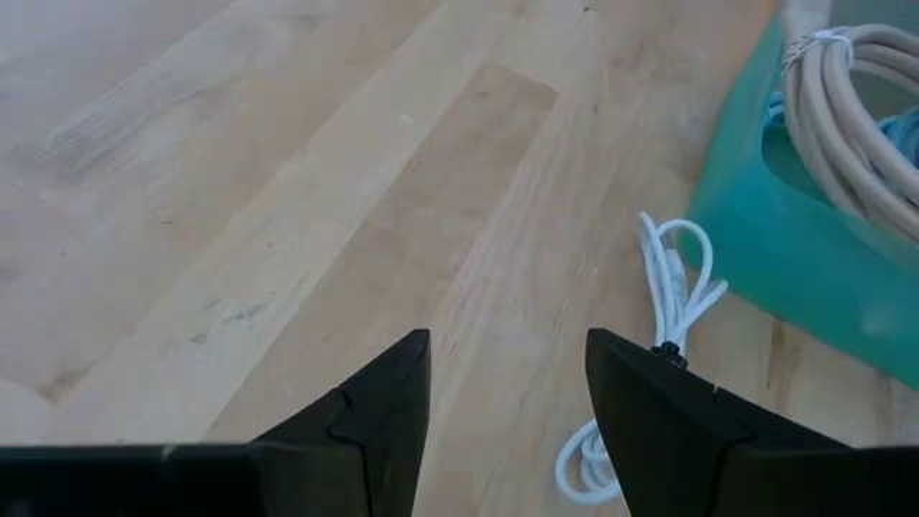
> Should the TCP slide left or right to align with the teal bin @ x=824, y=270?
right
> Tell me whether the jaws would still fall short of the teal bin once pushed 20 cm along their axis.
No
